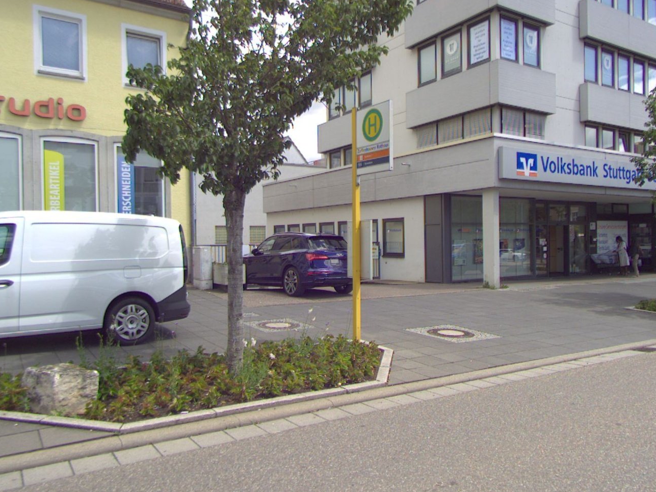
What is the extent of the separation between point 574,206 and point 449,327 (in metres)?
17.2

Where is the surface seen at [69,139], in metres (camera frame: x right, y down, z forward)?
(-6.78, -2.68, 12.78)

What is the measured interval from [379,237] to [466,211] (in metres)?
3.48

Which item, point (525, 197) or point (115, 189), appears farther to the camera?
point (525, 197)

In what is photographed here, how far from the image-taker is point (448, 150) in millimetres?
16433

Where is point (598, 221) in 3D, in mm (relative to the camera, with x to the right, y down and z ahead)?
(12299, -1098, 23481)

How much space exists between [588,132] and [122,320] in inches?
946

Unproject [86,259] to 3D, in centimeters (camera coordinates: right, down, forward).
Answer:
(-323, 17, 657)

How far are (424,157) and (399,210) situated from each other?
2250 mm

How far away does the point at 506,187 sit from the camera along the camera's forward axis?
1702 centimetres

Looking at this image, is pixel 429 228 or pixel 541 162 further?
pixel 429 228

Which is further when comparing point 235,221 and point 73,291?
point 73,291

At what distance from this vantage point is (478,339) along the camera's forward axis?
8152 millimetres

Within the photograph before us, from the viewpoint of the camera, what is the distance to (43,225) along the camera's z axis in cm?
634

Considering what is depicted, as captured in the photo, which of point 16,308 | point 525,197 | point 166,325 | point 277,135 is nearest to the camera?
point 277,135

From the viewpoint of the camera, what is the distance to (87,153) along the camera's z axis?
1317 cm

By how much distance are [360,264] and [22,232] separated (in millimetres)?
4565

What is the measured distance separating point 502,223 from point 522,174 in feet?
12.0

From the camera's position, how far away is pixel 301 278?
12.4 meters

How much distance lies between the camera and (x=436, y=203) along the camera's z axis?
17.2 m

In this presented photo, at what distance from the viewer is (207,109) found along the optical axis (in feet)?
16.8

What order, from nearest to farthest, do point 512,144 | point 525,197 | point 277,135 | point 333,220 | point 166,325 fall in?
point 277,135 < point 166,325 < point 512,144 < point 525,197 < point 333,220

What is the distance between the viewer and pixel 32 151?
12198 mm
